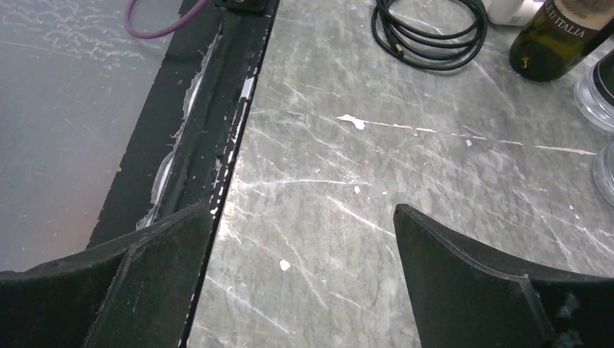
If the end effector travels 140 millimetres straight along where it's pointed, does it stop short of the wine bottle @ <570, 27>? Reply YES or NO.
YES
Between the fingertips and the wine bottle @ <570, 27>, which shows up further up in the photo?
the wine bottle @ <570, 27>
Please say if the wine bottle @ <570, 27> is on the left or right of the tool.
right
